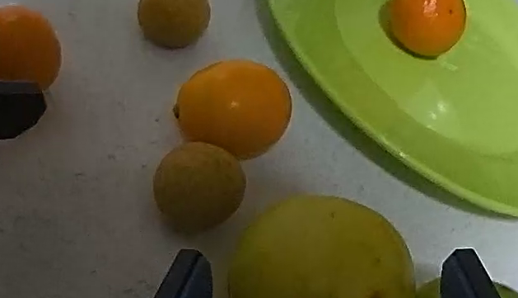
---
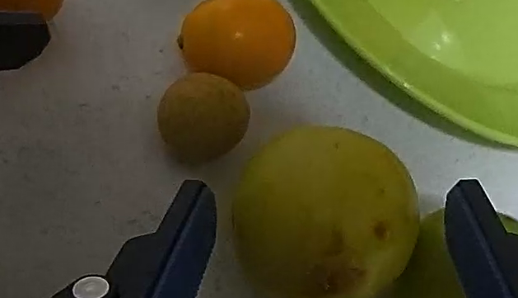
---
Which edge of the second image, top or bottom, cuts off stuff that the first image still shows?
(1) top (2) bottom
1
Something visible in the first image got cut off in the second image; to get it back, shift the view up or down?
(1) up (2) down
1
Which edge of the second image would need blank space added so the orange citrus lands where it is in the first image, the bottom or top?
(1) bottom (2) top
2
